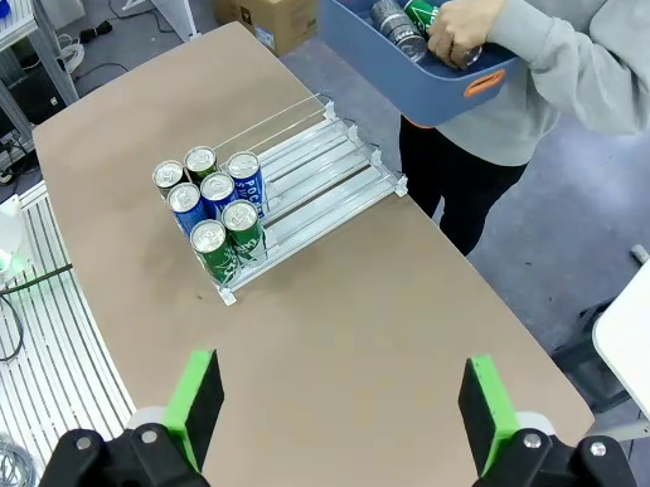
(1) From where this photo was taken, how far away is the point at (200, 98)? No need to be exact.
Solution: About 939 mm
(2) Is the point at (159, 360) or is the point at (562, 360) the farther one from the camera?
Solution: The point at (562, 360)
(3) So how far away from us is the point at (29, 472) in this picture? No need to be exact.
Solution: About 698 mm
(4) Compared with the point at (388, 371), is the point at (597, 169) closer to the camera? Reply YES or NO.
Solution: NO
